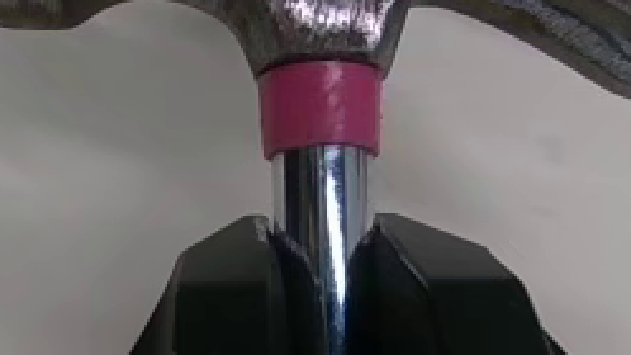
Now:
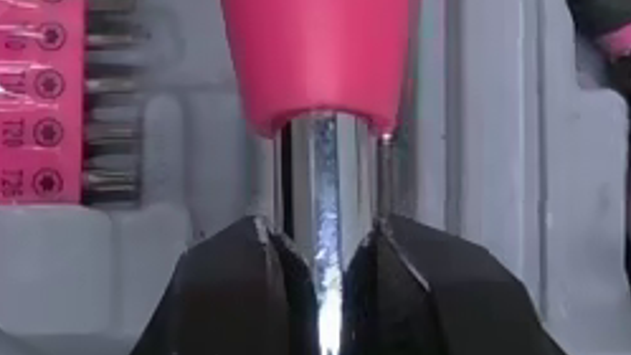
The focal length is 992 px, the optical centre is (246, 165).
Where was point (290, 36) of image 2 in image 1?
moved
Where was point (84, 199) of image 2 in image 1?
out of view
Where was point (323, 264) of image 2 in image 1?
moved
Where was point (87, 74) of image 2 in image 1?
out of view
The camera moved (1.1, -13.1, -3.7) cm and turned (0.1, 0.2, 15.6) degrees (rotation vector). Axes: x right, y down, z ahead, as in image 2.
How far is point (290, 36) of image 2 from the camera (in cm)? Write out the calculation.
Match in image 1: it moved, so can't triangulate
Depth ≈ 9.5 cm
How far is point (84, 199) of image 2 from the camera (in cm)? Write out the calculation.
Match in image 1: out of view, so can't triangulate
Depth ≈ 16.0 cm
